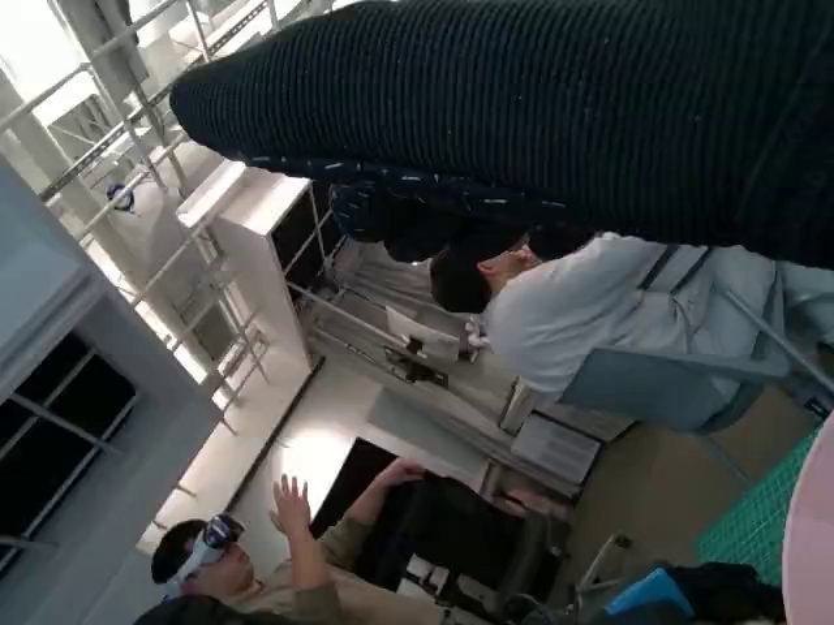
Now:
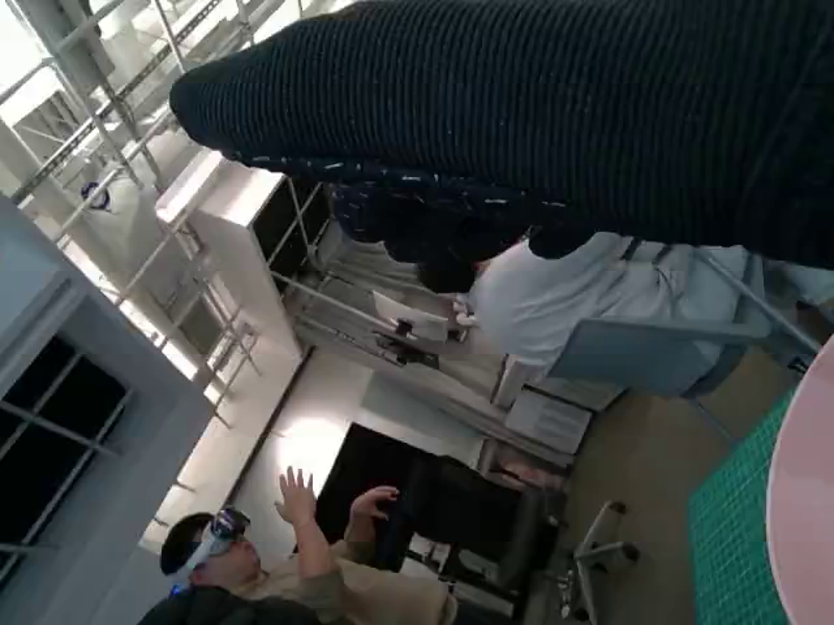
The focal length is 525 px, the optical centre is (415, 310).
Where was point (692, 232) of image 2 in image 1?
on the gripper
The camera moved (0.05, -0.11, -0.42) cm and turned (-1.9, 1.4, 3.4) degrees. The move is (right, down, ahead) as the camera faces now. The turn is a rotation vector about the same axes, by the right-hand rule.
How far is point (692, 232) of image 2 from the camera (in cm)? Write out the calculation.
In image 1: it moves with the camera, so can't triangulate
Depth ≈ 6.9 cm
